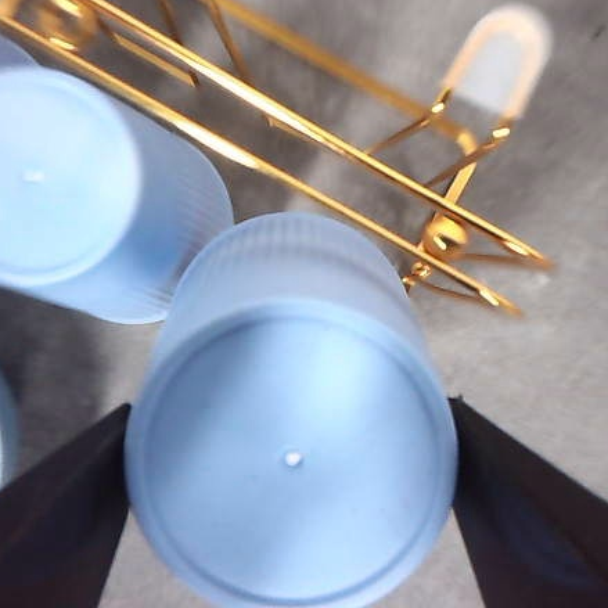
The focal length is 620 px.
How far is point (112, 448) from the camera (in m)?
0.105
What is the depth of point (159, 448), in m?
0.104
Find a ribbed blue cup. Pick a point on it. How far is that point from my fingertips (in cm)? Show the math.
Where the fingertips would meet: pixel (293, 423), depth ≈ 12.3 cm
Ribbed blue cup: pixel (53, 191), depth ≈ 15.8 cm
Ahead = object depth - fingertip depth = 15.8 - 12.3 = 3.5 cm
Right of the fingertips ≈ -6.0 cm
Down from the fingertips ≈ -5.0 cm
Straight-line distance = √(ahead² + right² + down²) = √(3.5² + (-6.0)² + (-5.0)²) = 8.6 cm
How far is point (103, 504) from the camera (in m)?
0.103
